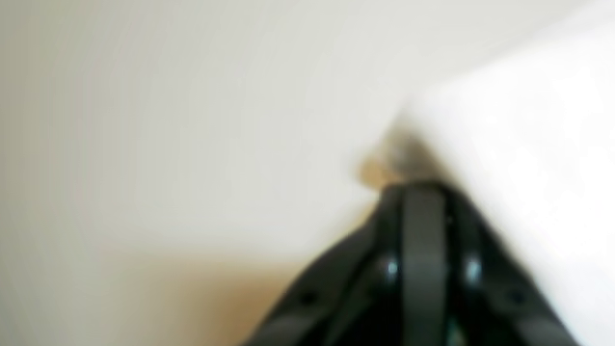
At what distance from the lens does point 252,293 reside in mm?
162

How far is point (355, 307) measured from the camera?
0.085m

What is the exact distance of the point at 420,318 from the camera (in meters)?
0.093

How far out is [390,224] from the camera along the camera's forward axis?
0.103 metres

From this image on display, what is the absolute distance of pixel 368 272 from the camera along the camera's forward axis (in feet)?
0.307

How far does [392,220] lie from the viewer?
104 millimetres

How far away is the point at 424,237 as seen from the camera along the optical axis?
98 millimetres

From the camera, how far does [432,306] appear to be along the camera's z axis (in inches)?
3.64
